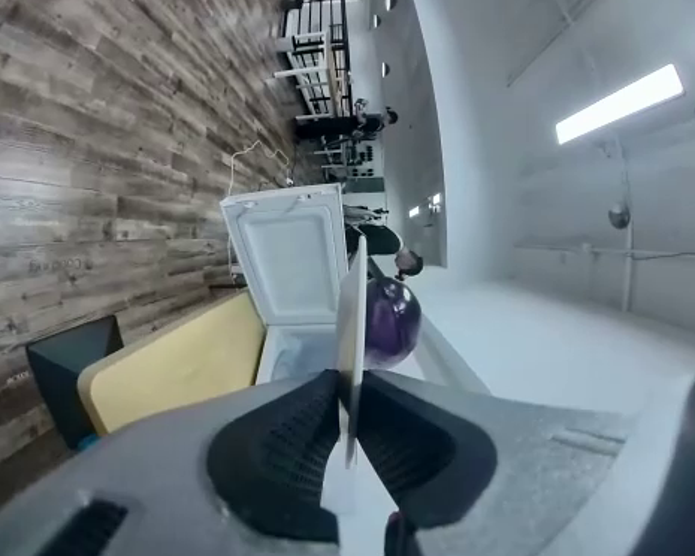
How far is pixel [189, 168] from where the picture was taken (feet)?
About 3.8 feet
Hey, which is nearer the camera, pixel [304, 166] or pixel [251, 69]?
Pixel [251, 69]
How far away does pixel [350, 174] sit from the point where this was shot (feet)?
About 16.9 feet
